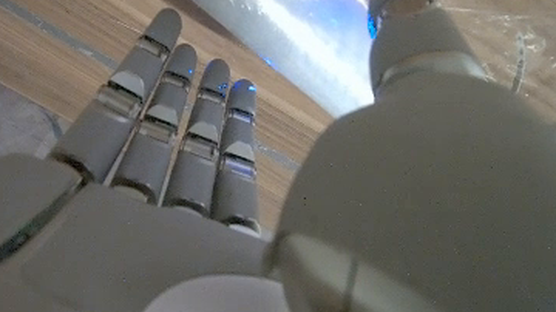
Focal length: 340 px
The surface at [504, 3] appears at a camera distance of one hundred fifty millimetres.
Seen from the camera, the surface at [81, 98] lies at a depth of three hundred seventy-six millimetres.
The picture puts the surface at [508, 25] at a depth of one hundred fifty-seven millimetres.
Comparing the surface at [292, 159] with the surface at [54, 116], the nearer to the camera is the surface at [292, 159].
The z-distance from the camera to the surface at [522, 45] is one hundred sixty-four millimetres.
